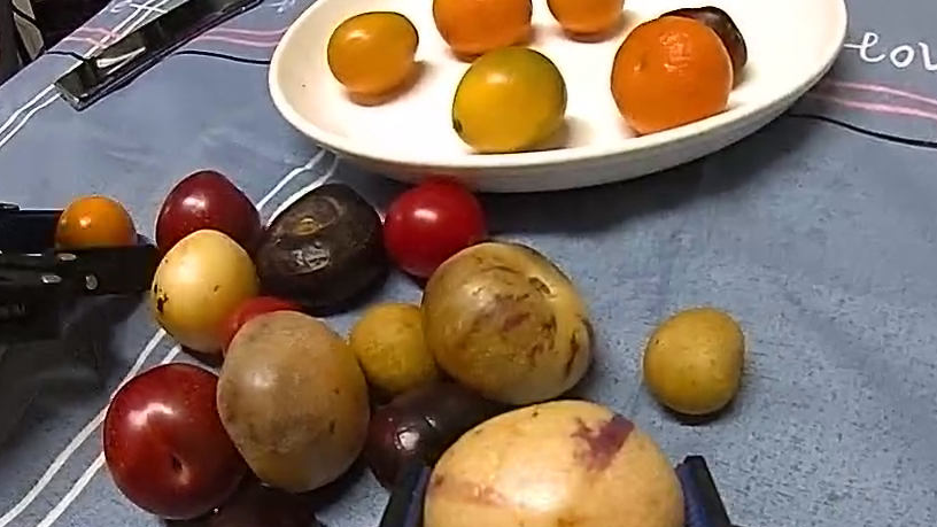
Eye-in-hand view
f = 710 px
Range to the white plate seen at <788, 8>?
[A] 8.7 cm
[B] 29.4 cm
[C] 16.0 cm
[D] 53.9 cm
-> B
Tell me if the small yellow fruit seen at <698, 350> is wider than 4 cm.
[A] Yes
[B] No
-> B
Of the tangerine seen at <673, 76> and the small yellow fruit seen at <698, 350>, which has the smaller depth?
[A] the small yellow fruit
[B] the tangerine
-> A
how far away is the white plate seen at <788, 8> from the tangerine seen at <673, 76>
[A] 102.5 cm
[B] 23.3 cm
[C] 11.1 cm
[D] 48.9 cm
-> C
